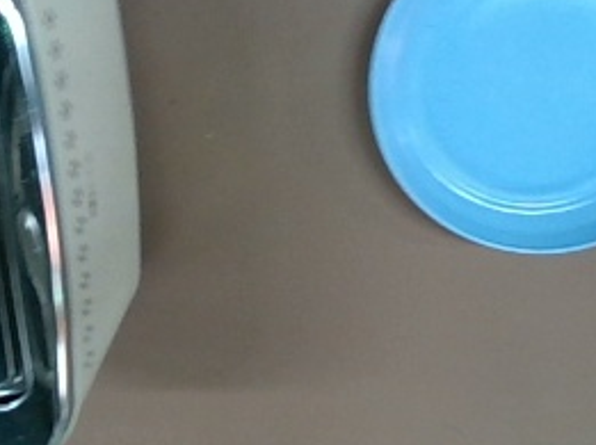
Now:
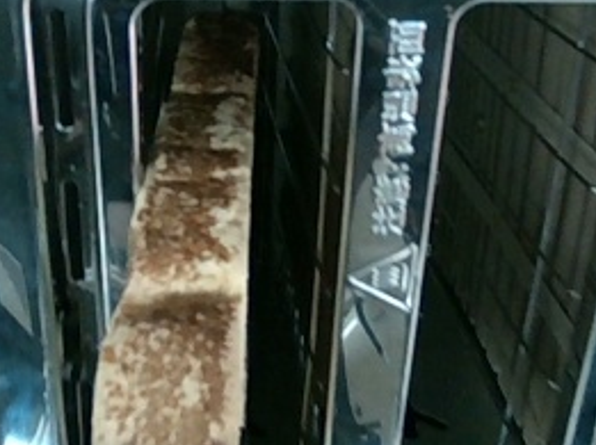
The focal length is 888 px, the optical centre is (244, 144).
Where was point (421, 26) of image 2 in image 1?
out of view
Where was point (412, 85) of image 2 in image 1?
out of view
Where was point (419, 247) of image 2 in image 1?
out of view
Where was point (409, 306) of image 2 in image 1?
out of view
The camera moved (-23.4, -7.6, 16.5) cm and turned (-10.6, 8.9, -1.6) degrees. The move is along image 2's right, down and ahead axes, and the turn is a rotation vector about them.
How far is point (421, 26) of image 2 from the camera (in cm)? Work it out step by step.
Match in image 1: out of view, so can't triangulate
Estimated depth ≈ 14.3 cm
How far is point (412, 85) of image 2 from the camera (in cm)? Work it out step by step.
Match in image 1: out of view, so can't triangulate
Estimated depth ≈ 14.8 cm
